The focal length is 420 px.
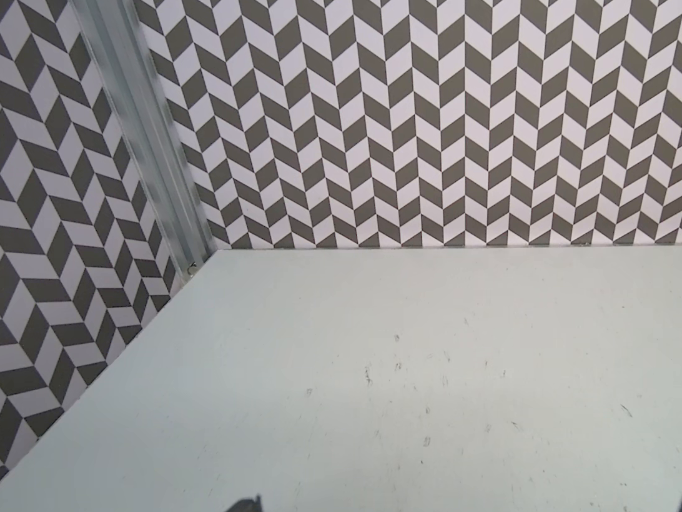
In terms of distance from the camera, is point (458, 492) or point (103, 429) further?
point (103, 429)

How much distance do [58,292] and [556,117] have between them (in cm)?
48.1

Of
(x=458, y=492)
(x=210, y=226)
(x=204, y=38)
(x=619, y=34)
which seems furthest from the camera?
(x=210, y=226)

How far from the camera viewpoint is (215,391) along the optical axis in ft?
1.070

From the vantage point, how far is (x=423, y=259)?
45.0 centimetres

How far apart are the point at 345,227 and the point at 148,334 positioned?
22.1 centimetres

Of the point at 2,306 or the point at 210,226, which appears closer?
the point at 2,306

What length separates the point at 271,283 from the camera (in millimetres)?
448

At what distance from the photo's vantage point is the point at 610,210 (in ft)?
1.426

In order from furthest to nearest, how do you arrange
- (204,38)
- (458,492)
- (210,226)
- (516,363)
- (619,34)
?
(210,226) → (204,38) → (619,34) → (516,363) → (458,492)

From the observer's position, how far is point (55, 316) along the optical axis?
40.1 cm

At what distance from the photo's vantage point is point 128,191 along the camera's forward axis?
0.484 m

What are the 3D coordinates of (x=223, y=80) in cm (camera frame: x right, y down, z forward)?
(-11.2, -16.6, 45.9)

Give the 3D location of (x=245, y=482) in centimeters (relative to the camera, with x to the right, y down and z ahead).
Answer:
(-5.1, 12.2, 25.8)

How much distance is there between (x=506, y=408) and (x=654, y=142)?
0.336 metres

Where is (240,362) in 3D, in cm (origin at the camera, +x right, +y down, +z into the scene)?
(-7.2, 7.7, 34.8)

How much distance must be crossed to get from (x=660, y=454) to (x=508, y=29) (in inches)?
13.96

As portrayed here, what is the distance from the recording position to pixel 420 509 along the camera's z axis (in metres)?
0.220

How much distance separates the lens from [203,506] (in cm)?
25.3

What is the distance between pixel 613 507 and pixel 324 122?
398mm

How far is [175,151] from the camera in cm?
49.4

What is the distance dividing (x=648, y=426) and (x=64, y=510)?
1.129 feet
